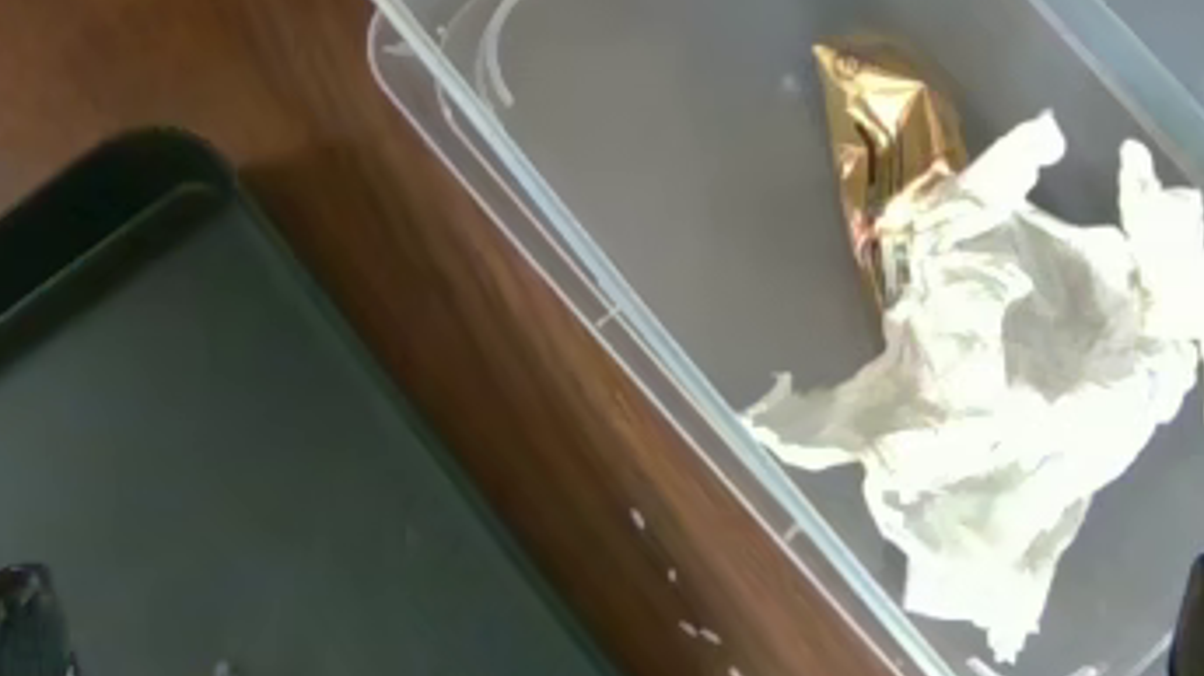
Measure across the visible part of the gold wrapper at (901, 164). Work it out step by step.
Physical span ≈ 3.8 cm
Edges: (837, 177), (964, 153)
Span in pixels = √((964 - 837)² + (177 - 153)²) = 129 px
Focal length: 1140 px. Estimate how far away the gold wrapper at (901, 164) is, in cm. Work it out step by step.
Distance from the camera = focal length · physical span / span in pixels = 1140 · 3.8 / 129 = 33.6 cm
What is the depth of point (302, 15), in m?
0.36
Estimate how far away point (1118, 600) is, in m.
0.35
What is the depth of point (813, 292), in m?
0.35
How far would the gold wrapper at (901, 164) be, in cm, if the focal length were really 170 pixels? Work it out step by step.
Distance from the camera = focal length · physical span / span in pixels = 170 · 3.8 / 129 = 5.0 cm
